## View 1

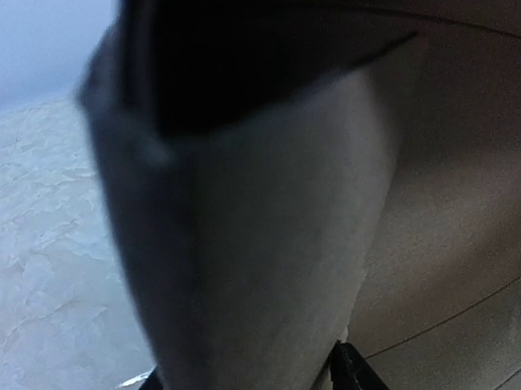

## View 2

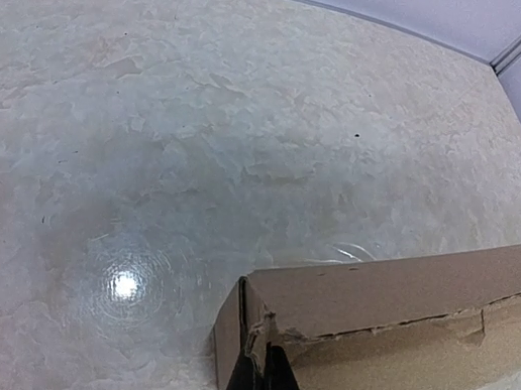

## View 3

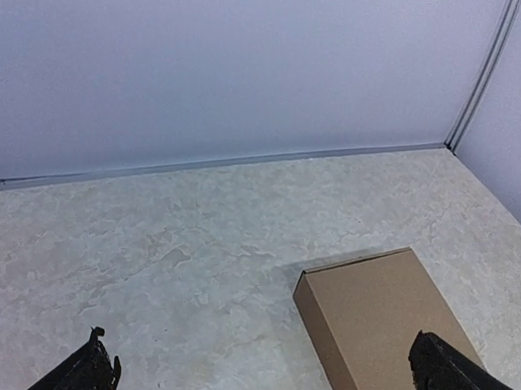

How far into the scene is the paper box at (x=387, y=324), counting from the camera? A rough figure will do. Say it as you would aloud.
Forty centimetres.

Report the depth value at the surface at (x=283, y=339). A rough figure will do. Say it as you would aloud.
Forty-three centimetres.

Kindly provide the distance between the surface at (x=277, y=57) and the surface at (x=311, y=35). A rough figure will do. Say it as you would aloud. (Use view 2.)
Nine centimetres.

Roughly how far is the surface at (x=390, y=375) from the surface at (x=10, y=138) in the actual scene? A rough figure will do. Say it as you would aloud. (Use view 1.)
Forty-four centimetres.

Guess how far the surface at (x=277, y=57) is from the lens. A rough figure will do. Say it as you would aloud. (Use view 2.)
Forty-four centimetres.

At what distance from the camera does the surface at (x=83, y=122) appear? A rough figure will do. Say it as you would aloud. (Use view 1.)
Thirty-seven centimetres.

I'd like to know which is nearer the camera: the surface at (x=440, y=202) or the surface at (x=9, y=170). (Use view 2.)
The surface at (x=9, y=170).

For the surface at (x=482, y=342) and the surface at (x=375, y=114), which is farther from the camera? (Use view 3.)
The surface at (x=375, y=114).

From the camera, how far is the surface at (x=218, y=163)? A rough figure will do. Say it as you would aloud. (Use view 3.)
Sixty-nine centimetres.

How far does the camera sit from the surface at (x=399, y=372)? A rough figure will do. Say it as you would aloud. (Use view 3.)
Thirty-five centimetres.

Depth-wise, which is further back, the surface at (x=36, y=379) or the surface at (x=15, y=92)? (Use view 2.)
The surface at (x=15, y=92).

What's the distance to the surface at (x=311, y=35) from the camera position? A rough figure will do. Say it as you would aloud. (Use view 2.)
Forty-eight centimetres.

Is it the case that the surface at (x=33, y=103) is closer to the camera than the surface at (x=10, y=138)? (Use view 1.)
No.

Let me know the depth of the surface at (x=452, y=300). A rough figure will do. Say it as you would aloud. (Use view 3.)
Fifty-one centimetres.

